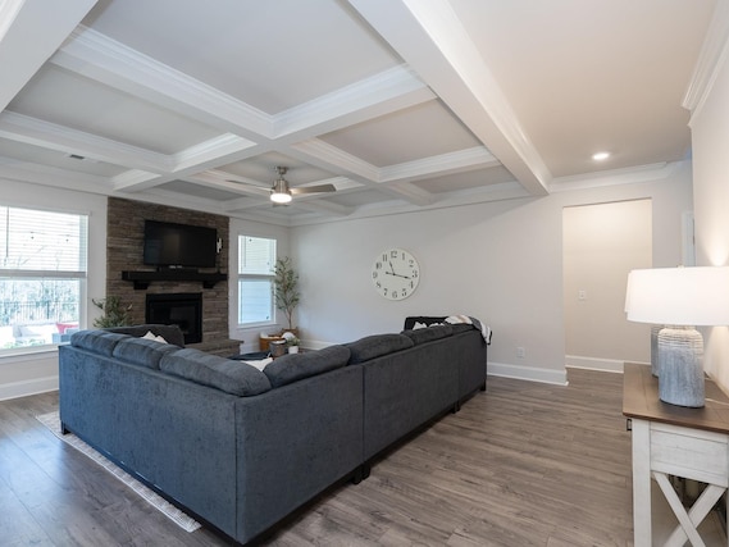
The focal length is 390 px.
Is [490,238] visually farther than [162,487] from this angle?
Yes

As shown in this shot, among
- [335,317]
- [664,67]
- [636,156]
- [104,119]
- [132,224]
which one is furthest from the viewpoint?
[335,317]

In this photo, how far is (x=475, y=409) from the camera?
3947 mm

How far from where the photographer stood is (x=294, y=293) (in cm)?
738

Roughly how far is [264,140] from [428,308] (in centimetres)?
370

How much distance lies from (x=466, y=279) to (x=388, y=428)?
10.9ft

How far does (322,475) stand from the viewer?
216cm

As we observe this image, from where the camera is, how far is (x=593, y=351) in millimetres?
5880

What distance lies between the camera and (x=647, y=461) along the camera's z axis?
1766 mm

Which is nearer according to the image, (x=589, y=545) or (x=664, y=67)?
(x=589, y=545)

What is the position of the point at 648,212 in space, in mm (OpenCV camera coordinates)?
(3945, -857, 5548)

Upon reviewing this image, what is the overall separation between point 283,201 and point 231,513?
9.68ft

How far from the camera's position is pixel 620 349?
570 cm

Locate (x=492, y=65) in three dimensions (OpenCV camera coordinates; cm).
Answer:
(80, -130, 246)

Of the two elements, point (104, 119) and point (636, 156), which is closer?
point (104, 119)

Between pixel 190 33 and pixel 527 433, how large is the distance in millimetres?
3747

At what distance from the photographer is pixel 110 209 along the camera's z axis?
16.1 feet

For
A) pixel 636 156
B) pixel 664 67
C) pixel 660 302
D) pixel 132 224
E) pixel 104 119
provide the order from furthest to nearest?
pixel 132 224 → pixel 636 156 → pixel 104 119 → pixel 664 67 → pixel 660 302

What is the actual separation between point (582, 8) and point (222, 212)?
5.44m

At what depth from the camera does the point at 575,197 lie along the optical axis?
4927mm

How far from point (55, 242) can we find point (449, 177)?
4.86 meters

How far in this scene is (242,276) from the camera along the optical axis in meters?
6.70

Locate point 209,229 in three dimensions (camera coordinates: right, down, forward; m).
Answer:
(-2.45, -0.69, 5.97)
